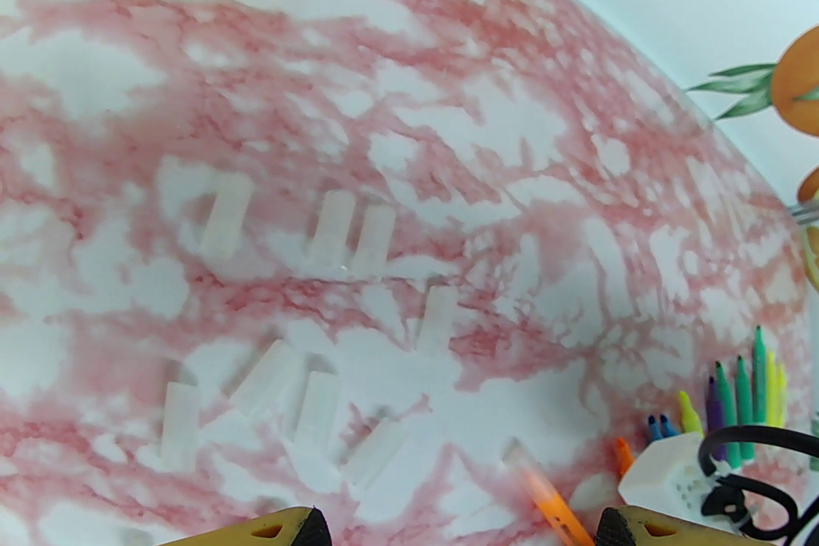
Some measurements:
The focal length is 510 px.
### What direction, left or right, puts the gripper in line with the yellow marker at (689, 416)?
Right

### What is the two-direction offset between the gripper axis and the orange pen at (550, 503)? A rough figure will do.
6 cm right / 16 cm down

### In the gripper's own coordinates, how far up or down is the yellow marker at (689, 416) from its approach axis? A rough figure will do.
19 cm down

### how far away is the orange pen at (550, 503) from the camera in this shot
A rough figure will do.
~28 cm

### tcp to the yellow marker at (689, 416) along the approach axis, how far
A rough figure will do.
~22 cm

